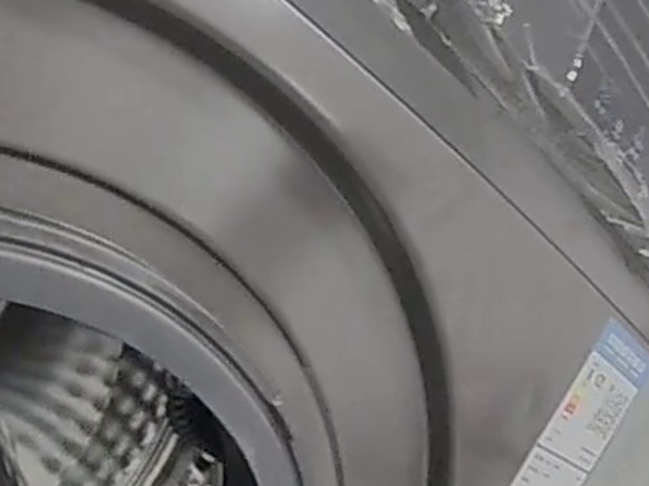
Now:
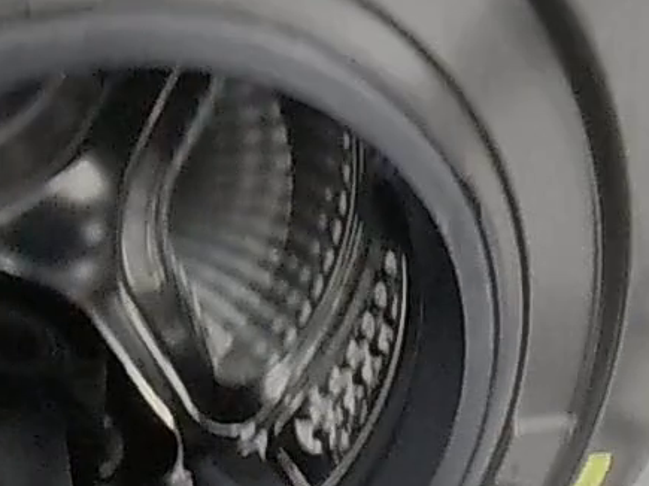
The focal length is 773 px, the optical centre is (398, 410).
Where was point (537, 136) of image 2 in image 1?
[358, 354]
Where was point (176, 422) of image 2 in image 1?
out of view
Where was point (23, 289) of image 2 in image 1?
out of view
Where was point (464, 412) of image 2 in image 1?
out of view
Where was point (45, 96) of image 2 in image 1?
out of view
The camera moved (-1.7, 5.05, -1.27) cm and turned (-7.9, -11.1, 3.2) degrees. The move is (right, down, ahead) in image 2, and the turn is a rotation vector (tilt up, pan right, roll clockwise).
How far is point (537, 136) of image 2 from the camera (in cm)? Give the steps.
In image 1: (358, 354)
Lens distortion: too large to triangulate
Depth ≈ 30.6 cm
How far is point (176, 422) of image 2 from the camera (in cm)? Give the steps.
In image 1: out of view, so can't triangulate
Depth ≈ 61.8 cm
